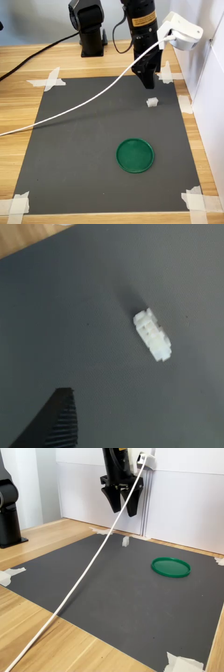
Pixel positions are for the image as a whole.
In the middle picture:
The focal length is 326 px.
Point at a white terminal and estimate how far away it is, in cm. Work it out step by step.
Position in the image: (152, 335)
Endpoints: (138, 312), (167, 359)
Size in the image = sqrt((167 - 138)**2 + (359 - 312)**2) = 55 px
Real size ~ 3.2 cm
Distance = focal length * real size / size in the image = 326 * 3.2 / 55 = 19.0 cm
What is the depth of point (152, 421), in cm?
21.7
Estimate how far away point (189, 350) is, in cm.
20.6
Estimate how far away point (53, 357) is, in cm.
20.5
